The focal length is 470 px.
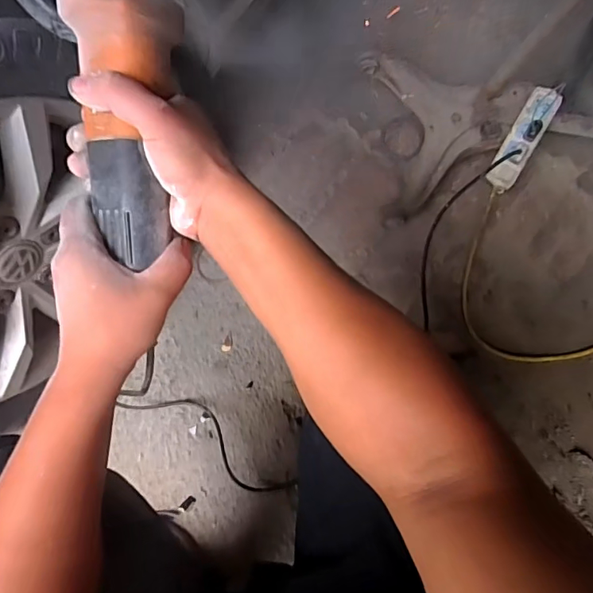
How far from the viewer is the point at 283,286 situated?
332 mm

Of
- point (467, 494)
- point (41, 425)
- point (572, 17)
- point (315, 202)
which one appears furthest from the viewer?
point (315, 202)

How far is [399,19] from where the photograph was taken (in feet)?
3.066

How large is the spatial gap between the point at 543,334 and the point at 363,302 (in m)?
0.675

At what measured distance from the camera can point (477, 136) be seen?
2.792 feet

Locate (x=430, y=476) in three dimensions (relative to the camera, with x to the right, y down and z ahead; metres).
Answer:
(0.085, 0.114, 0.284)

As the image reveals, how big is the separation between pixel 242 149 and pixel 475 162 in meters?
0.457

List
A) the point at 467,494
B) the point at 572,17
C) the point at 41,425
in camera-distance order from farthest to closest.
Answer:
1. the point at 572,17
2. the point at 41,425
3. the point at 467,494

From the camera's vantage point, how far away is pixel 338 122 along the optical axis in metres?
0.934

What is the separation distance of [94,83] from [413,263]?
65.8 cm

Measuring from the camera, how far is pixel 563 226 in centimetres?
87.2

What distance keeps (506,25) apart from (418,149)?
304 millimetres

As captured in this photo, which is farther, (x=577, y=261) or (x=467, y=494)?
(x=577, y=261)

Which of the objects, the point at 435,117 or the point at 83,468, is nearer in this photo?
the point at 83,468

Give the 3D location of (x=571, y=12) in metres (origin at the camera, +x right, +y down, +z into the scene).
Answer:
(0.404, -0.415, 0.683)

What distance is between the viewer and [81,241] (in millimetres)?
351

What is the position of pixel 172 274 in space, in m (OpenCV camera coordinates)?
(-0.091, -0.016, 0.356)

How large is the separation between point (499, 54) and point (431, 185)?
0.330m

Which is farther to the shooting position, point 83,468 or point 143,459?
point 143,459

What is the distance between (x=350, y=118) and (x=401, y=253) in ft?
0.944

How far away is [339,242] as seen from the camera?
3.046 ft

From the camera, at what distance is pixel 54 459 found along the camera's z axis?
0.324 metres

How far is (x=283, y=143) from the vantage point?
3.122 ft
